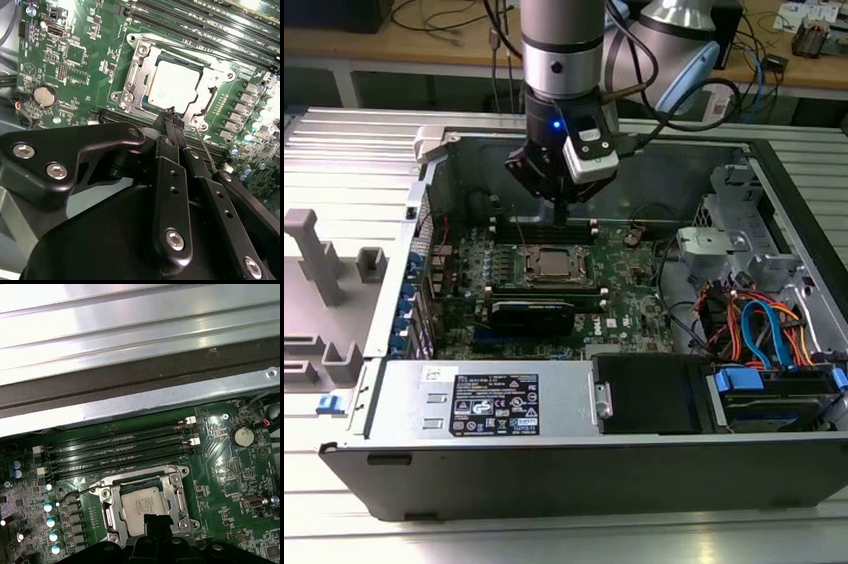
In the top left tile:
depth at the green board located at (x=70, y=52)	21.1 cm
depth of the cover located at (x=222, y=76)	20.6 cm
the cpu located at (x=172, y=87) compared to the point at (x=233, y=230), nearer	The point at (x=233, y=230)
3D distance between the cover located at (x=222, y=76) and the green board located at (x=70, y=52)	13.9 cm
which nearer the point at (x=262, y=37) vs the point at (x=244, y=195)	The point at (x=244, y=195)
